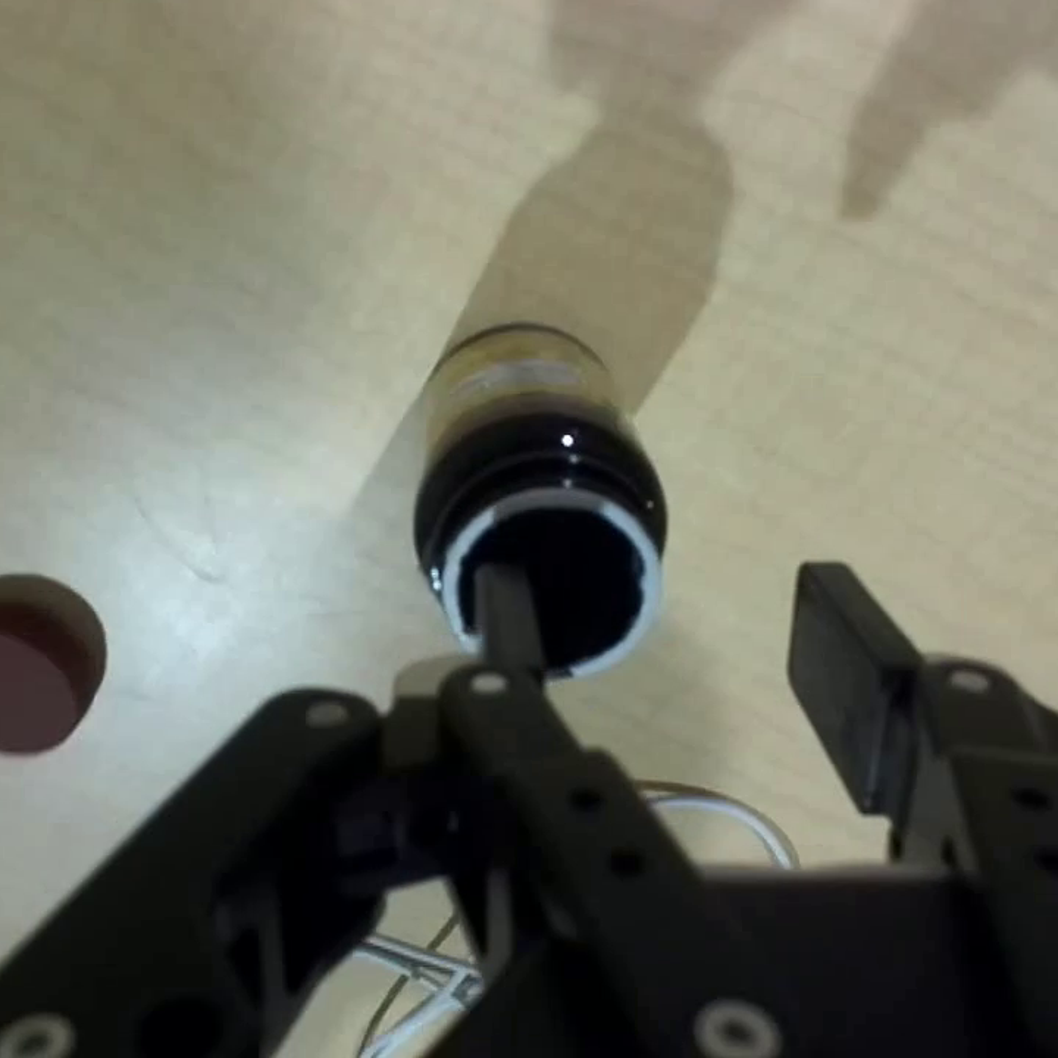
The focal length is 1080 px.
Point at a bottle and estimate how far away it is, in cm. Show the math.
Position in the image: (538, 456)
Opposite edges: (417, 489), (666, 508)
Size in pixels = sqrt((666 - 417)^2 + (508 - 489)^2) = 250 px
True size: about 4.3 cm
Depth = focal length * true size / size in pixels = 1080 * 4.3 / 250 = 18.6 cm
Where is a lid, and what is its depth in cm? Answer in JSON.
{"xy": [5, 682], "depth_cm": 26.0}
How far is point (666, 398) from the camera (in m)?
0.256
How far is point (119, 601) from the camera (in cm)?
27.7
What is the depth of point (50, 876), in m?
0.316
